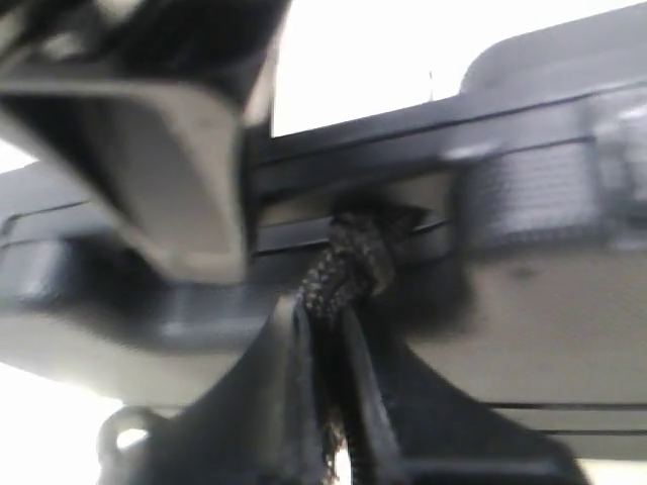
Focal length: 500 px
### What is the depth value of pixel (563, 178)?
0.091 meters

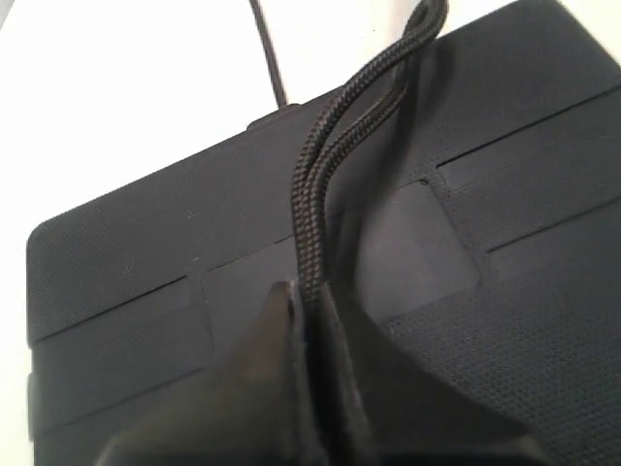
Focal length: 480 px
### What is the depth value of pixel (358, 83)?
0.162 meters

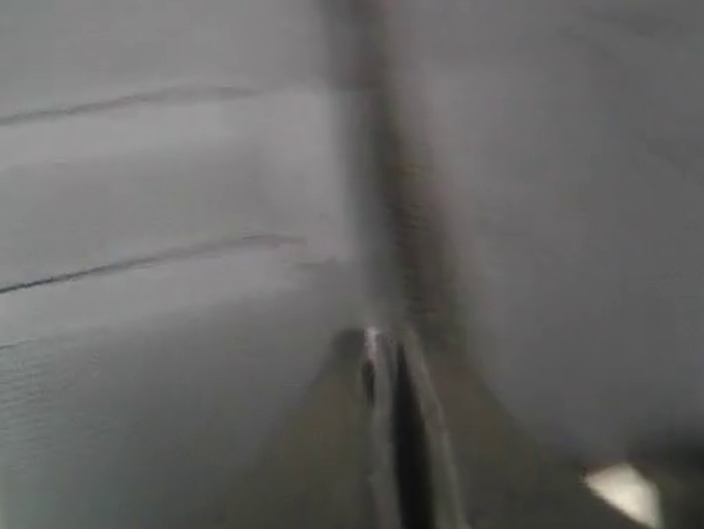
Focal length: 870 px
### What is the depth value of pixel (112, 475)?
0.198 meters

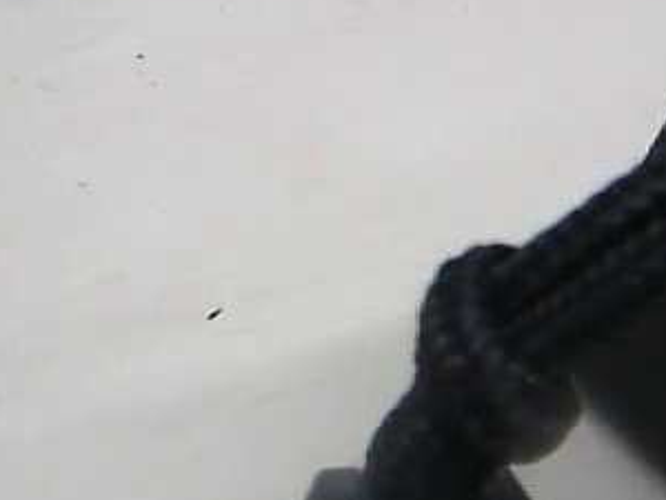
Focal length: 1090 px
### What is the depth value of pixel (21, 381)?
0.299 meters

